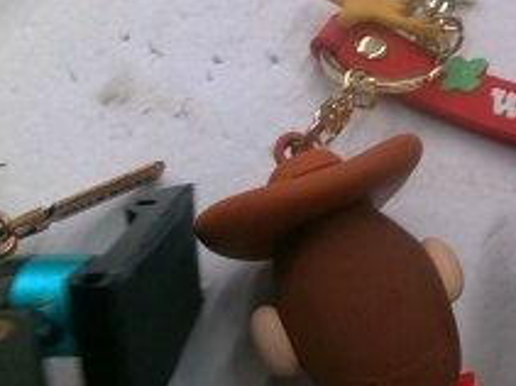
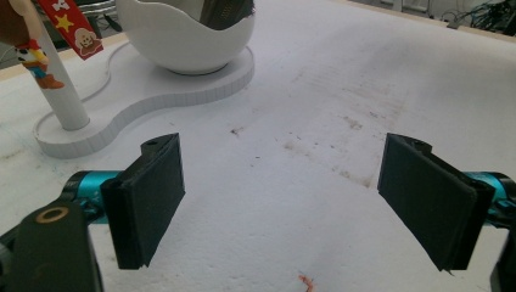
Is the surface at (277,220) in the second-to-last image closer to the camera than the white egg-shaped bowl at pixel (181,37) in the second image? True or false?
True.
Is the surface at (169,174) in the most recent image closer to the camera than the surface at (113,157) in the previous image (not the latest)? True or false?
True.
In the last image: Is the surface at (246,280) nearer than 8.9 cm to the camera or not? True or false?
False.
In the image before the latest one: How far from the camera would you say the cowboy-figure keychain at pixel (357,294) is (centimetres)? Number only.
7.7
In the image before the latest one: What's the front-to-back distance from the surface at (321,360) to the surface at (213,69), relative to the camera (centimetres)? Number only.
5.8
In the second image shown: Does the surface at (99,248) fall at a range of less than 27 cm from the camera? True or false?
True.
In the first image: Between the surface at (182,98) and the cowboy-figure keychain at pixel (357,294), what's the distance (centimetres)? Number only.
7.4
